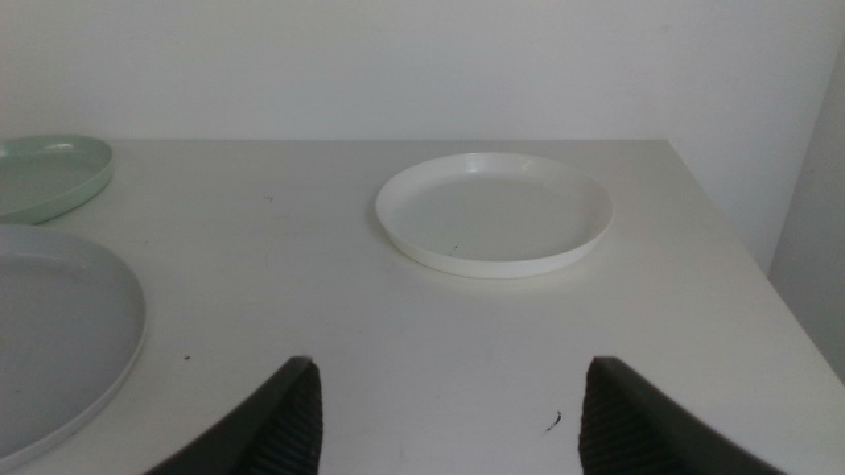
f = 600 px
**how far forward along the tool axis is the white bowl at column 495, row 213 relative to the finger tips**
364 millimeters

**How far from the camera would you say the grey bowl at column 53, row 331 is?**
371 millimeters

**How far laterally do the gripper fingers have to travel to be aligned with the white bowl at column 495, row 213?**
Right 51 millimeters

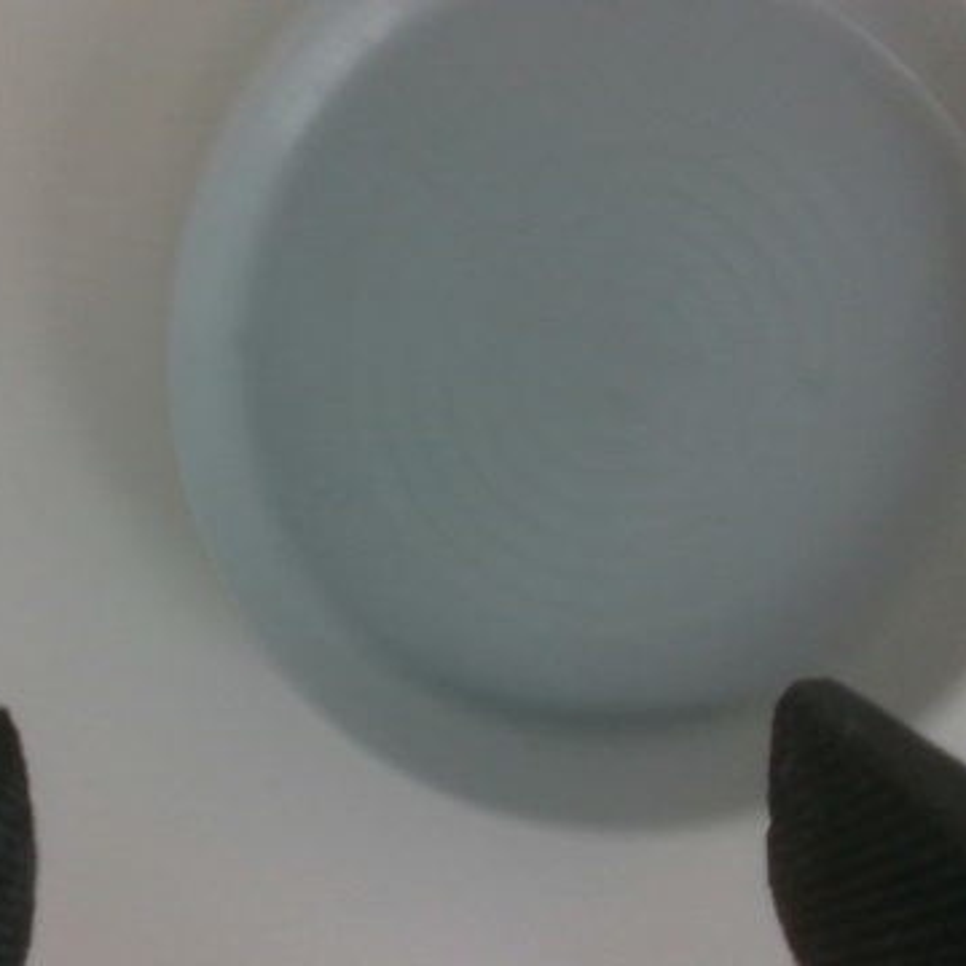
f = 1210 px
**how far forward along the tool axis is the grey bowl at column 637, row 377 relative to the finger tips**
146 millimeters

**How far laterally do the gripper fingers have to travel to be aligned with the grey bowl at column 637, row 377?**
Right 53 millimeters

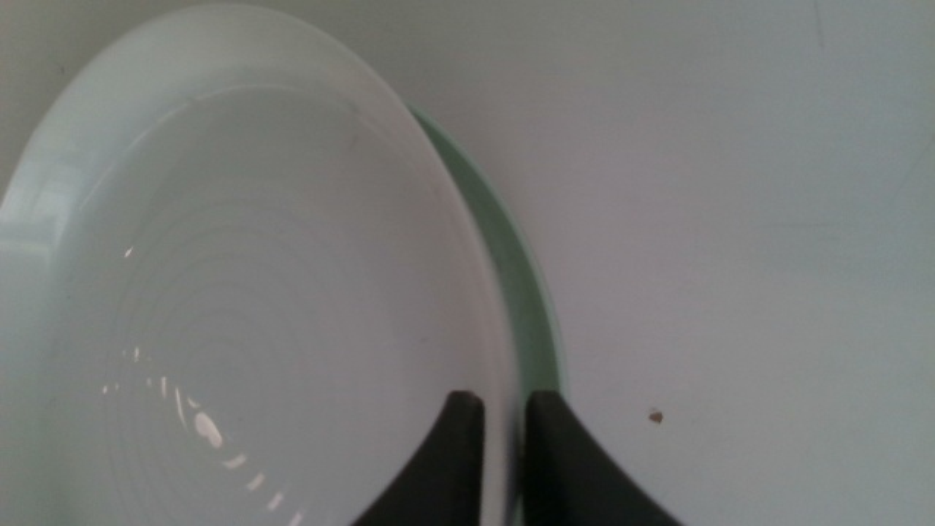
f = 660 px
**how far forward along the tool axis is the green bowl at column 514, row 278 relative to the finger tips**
66 millimeters

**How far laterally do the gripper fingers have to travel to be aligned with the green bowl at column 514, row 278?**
Right 6 millimeters

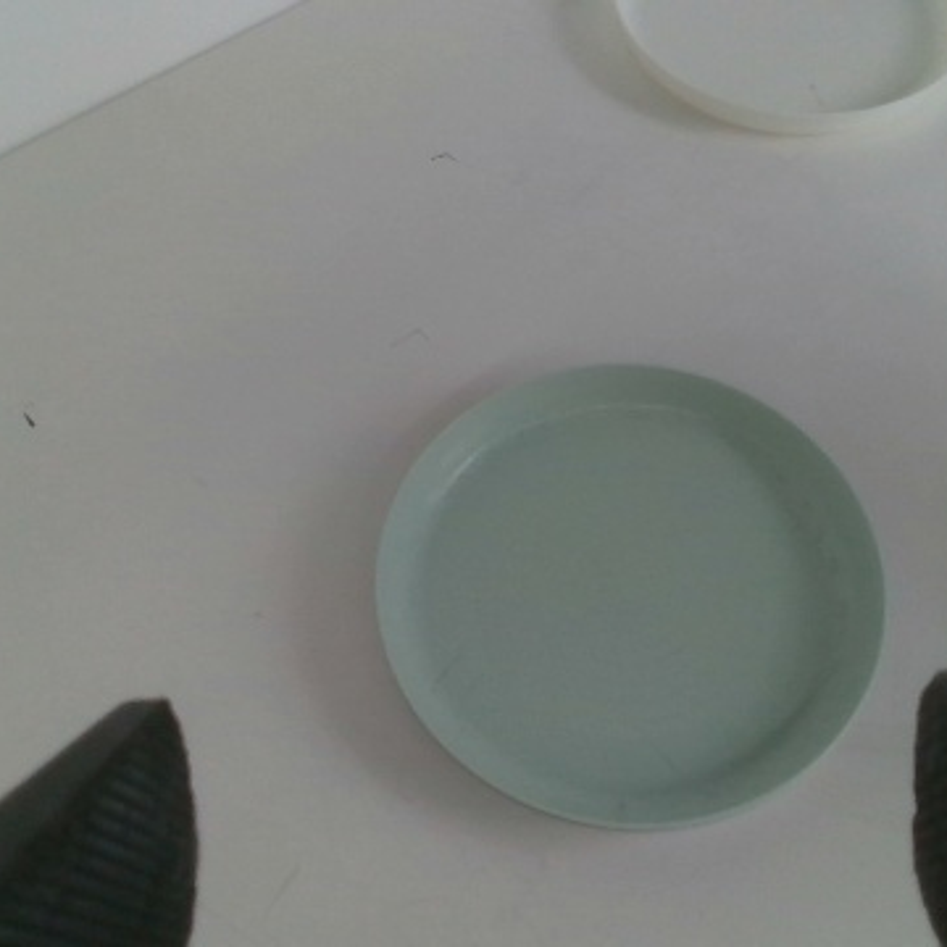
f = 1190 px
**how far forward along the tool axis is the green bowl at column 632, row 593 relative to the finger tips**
319 millimeters

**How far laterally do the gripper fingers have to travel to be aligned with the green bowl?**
Right 40 millimeters

